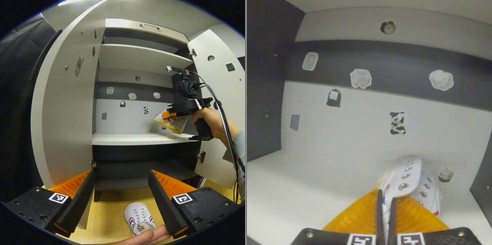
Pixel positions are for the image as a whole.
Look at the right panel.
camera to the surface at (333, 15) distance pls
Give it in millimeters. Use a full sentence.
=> The surface at (333, 15) has a depth from the camera of 314mm.
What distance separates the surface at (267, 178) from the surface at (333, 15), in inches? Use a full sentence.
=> Going straight from the surface at (267, 178) to the surface at (333, 15) covers 17.3in.
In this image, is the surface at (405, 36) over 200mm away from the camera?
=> yes
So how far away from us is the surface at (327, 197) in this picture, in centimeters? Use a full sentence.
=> The surface at (327, 197) is at a depth of 26.1cm.
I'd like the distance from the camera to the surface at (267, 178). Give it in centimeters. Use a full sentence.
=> The range from the camera to the surface at (267, 178) is 27.1cm.
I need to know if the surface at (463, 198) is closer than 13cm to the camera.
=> no
